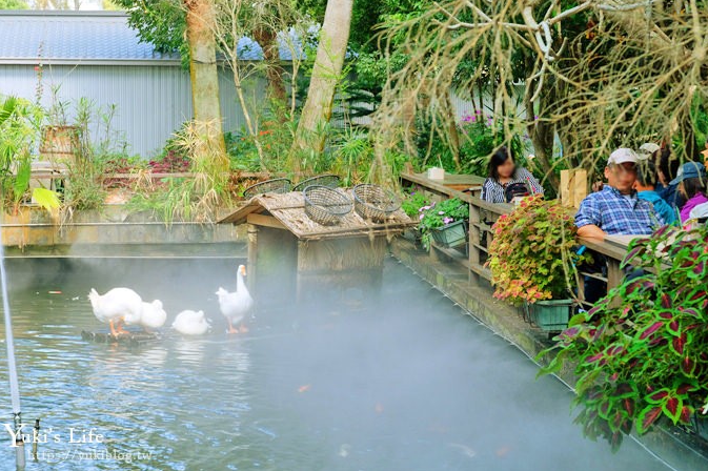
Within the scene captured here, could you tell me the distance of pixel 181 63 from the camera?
22.4 meters

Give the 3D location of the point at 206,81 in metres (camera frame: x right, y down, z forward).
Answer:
(-2.47, -2.59, 16.86)

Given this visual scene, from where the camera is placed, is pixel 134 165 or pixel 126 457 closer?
pixel 126 457

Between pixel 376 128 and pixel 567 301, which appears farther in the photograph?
pixel 567 301

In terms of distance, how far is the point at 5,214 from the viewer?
14135 mm

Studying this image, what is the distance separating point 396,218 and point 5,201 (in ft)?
21.9

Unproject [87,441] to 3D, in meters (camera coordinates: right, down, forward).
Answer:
(-1.82, 1.41, 6.88)

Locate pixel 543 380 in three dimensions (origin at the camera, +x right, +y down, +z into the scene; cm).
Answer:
(139, 106, 738)

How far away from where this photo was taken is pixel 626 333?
5289mm

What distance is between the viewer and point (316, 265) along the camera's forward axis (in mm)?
10282

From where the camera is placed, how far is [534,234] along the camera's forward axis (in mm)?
7667

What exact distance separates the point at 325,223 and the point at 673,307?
551 cm

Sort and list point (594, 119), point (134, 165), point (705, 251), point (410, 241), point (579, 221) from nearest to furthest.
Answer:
point (705, 251) < point (594, 119) < point (579, 221) < point (410, 241) < point (134, 165)

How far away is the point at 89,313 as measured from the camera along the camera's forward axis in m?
11.3

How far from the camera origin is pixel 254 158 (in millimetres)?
16781

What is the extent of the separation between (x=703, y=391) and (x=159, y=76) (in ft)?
66.4

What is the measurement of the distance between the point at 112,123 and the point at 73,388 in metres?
15.8

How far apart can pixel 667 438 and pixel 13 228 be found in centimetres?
1088

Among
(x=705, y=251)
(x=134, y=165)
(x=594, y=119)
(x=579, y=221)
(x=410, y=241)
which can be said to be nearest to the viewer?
(x=705, y=251)

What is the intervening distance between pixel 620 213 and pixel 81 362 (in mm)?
4892

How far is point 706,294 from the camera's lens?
4691 millimetres

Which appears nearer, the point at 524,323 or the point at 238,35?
the point at 524,323

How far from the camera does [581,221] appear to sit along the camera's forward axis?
733 cm
